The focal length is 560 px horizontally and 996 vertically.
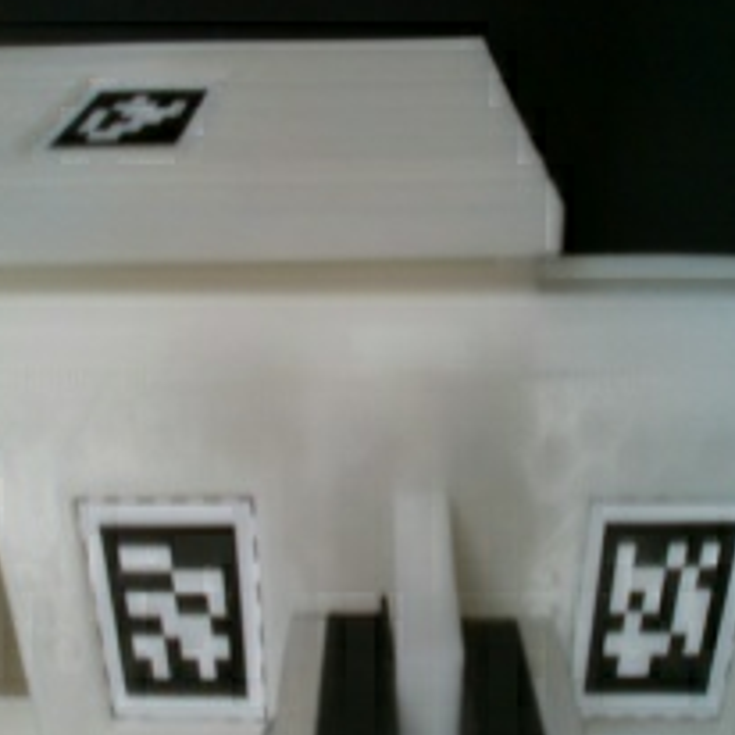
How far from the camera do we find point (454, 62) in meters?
0.109

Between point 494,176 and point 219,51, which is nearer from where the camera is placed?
point 494,176

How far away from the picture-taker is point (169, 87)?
0.102 metres

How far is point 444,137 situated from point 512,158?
11 millimetres

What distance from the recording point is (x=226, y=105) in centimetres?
9.6

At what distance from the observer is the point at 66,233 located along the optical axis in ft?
0.230

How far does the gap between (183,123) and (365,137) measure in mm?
30

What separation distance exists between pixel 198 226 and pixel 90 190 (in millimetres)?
17

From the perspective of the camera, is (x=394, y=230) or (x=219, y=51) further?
(x=219, y=51)

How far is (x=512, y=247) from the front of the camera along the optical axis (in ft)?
0.226

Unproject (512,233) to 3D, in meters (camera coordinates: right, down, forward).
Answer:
(0.018, -0.009, 0.069)

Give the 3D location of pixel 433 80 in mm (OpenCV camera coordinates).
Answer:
(12, -29, 102)

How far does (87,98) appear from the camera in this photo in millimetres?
99

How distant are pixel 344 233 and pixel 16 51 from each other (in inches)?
3.58

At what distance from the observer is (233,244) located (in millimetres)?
69

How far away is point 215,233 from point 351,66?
0.158ft

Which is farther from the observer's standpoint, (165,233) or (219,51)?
(219,51)

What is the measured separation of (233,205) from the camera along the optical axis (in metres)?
0.072

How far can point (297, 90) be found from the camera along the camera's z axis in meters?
0.100

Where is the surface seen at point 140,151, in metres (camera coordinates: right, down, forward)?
(-0.033, -0.018, 0.084)
